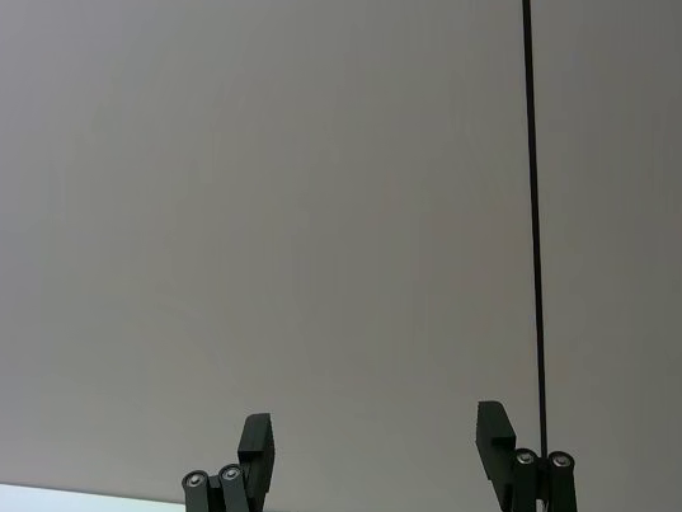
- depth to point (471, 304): 32.9 centimeters
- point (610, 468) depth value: 32.9 centimeters
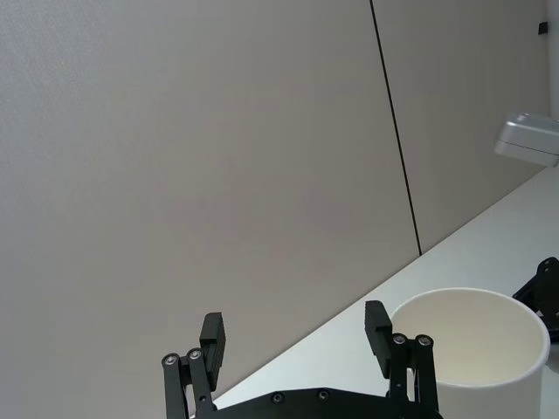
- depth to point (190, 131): 32.4 centimeters
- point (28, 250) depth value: 27.2 centimeters
